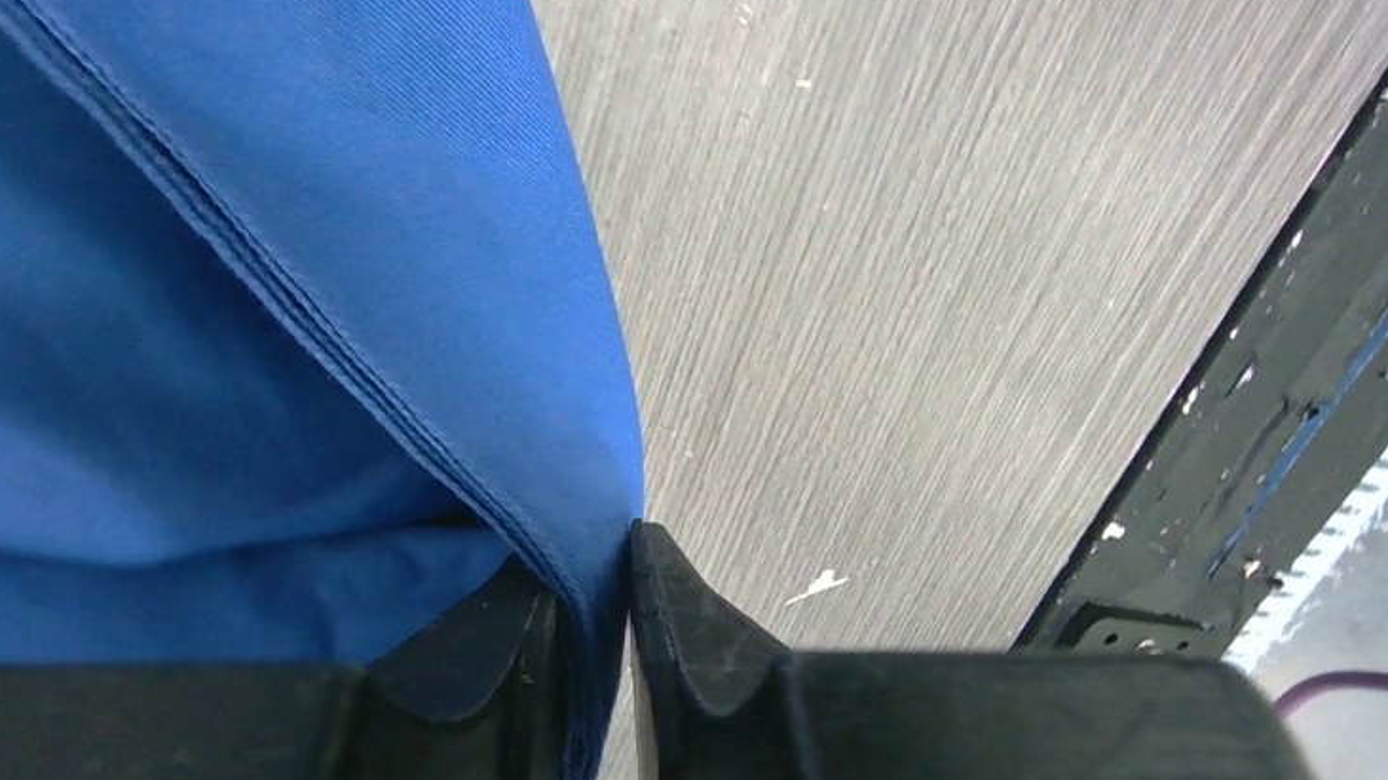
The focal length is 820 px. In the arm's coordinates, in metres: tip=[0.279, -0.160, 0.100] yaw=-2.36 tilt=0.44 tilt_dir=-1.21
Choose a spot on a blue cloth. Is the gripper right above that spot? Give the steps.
Blue cloth: at (230, 393)
Spot straight below the gripper: (543, 354)
Offset right in the picture ≈ -0.076 m
Offset up in the picture ≈ 0.006 m (measured parallel to the ground, though from here the point appears below the landing spot)
Picture right, in the arm's axes = (cos(yaw), sin(yaw)) = (cos(-2.36), sin(-2.36)) = (-0.710, -0.704)
Picture up, in the arm's axes = (-sin(yaw), cos(yaw)) = (0.704, -0.710)
Move = offset right * picture right + offset up * picture up = -0.076 * (-0.710, -0.704) + 0.006 * (0.704, -0.710) = (0.058, 0.049) m
New position = tip + move = (0.279, -0.160) + (0.058, 0.049) = (0.337, -0.111) m
Distance to move = sqrt(0.058^2 + 0.049^2) = 0.076 m
Lined up (within 0.02 m)? 0.076 >= 0.02, so no
